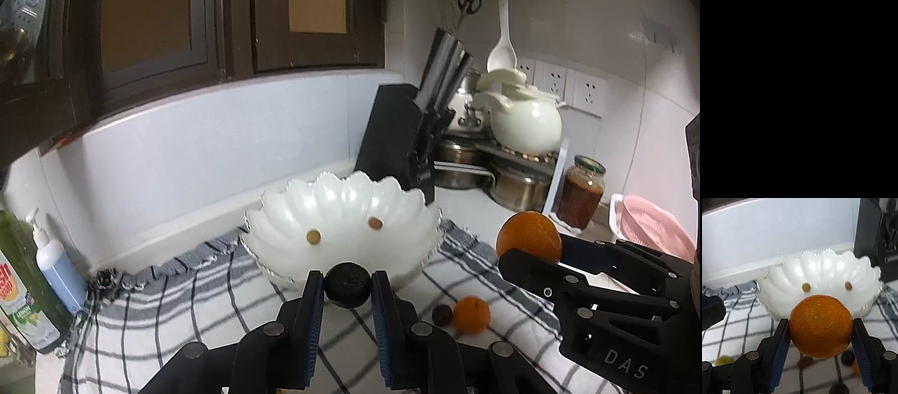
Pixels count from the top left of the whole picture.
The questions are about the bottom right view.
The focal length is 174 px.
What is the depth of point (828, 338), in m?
0.101
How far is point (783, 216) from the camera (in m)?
0.480
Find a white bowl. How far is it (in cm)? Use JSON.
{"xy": [821, 268], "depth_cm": 49.1}
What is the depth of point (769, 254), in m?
0.527
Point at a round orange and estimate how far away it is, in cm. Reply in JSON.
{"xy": [821, 326], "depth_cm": 10.2}
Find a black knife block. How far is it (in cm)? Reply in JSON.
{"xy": [877, 234], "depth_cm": 38.0}
